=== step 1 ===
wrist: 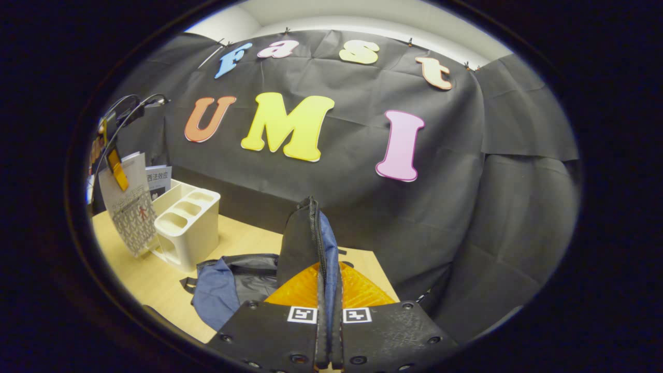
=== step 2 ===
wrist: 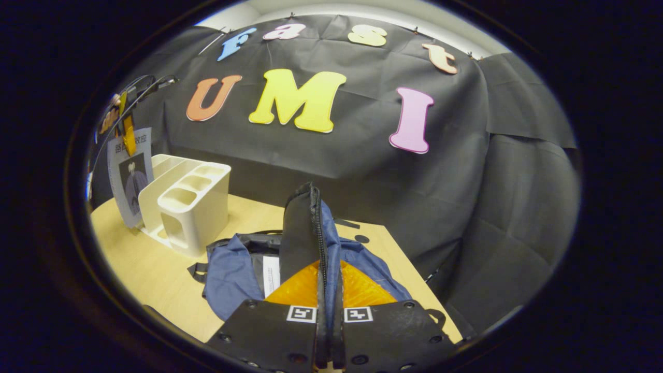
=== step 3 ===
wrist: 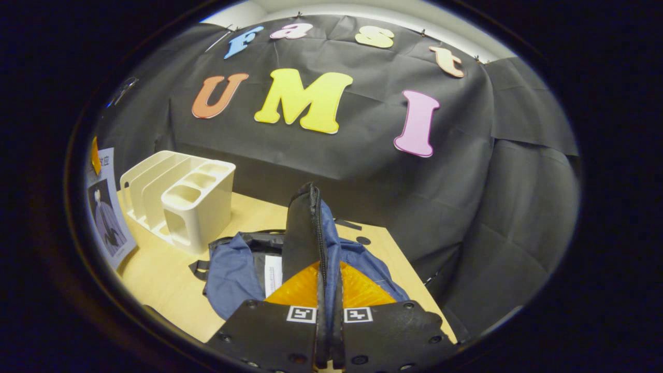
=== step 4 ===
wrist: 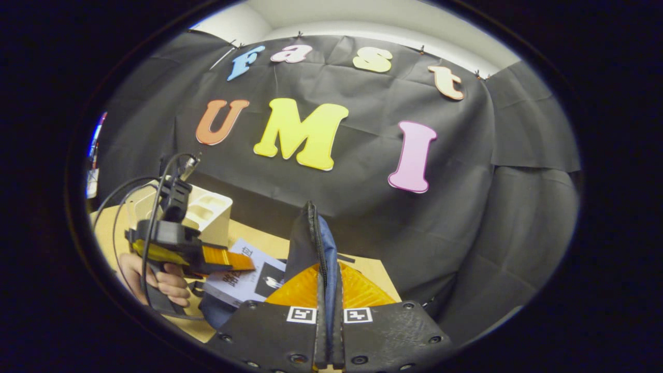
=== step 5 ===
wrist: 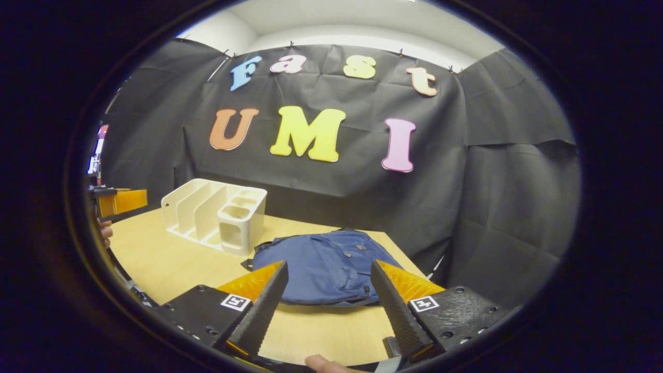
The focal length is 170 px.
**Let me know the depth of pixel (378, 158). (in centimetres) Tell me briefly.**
From the lens, pixel (378, 158) is about 75.0 cm away.

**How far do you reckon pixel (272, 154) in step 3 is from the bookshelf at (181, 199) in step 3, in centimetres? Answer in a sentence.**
The vector from pixel (272, 154) in step 3 to the bookshelf at (181, 199) in step 3 has a length of 41.2 cm.

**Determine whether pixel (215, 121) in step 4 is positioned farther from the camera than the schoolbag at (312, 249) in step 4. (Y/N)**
Y

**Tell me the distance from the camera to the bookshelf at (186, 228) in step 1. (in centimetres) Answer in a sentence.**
The camera sees the bookshelf at (186, 228) in step 1 at a depth of 27.8 cm.

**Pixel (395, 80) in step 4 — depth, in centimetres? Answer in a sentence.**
Seen from the camera, pixel (395, 80) in step 4 lies at a depth of 52.6 cm.

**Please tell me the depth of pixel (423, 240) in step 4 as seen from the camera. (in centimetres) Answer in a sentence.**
From the lens, pixel (423, 240) in step 4 is about 59.8 cm away.

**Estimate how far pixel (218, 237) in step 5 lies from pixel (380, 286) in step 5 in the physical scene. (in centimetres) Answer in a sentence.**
Measured in 3D, the distance from pixel (380, 286) in step 5 to pixel (218, 237) in step 5 is 58.2 cm.

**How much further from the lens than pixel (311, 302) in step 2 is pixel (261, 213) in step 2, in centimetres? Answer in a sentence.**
The range offset of pixel (261, 213) in step 2 beyond pixel (311, 302) in step 2 is 52.7 cm.

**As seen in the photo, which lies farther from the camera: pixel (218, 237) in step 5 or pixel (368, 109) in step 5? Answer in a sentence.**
Comparing pixel (218, 237) in step 5 with pixel (368, 109) in step 5, the object at greater depth is pixel (368, 109) in step 5.

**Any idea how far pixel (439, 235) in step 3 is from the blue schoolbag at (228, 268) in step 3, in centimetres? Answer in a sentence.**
A string stretched from pixel (439, 235) in step 3 to the blue schoolbag at (228, 268) in step 3 would measure 79.0 cm.

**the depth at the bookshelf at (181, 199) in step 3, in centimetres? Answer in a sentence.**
The distance between the camera and the bookshelf at (181, 199) in step 3 comes out to 29.0 cm.

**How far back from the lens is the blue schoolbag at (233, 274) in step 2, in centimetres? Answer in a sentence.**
The camera sees the blue schoolbag at (233, 274) in step 2 at a depth of 25.3 cm.

